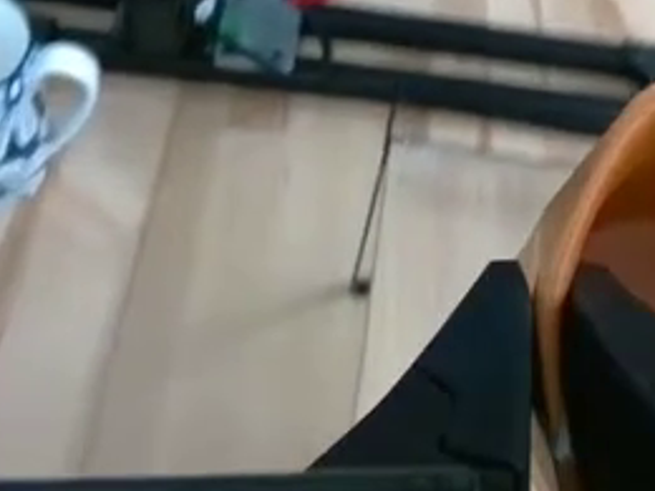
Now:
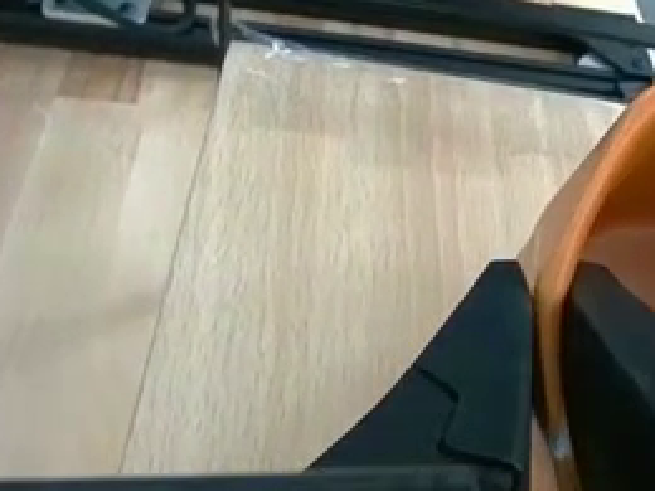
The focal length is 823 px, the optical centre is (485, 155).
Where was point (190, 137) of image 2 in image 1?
[328, 161]
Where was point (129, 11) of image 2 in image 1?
[280, 59]
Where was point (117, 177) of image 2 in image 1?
[278, 198]
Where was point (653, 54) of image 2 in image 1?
out of view
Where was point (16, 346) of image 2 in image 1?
[217, 333]
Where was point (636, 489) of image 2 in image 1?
on the gripper
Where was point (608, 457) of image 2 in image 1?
on the gripper
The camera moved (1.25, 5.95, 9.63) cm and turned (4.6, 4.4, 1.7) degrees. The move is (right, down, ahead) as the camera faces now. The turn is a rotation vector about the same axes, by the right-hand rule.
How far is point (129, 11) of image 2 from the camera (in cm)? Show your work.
Match in image 1: (280, 59)
Lens distortion: small
Without the rotation = (280, 59) rotated by (-4.6, -4.4, -1.7) degrees = (211, 131)
Disparity in y = 131 - 11 = 120 px
Pixels from centre = 131 - 155 = -24 px
Depth = (focal length · move down - pixels from centre · move ahead) / disparity = (823 · 5.95 - (-24) · 9.63) / 120 = (4896.85 - (-231.12)) / 120 = 5127.97 / 120 = 42.7 cm
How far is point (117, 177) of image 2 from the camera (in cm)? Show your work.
Match in image 1: (278, 198)
Lens distortion: small
Without the rotation = (278, 198) rotated by (-4.6, -4.4, -1.7) degrees = (210, 274)
Disparity in y = 274 - 177 = 97 px
Pixels from centre = 274 - 155 = 119 px
Depth = (focal length · move down - pixels from centre · move ahead) / disparity = (823 · 5.95 - 119 · 9.63) / 97 = (4896.85 - 1145.97) / 97 = 3750.88 / 97 = 38.7 cm
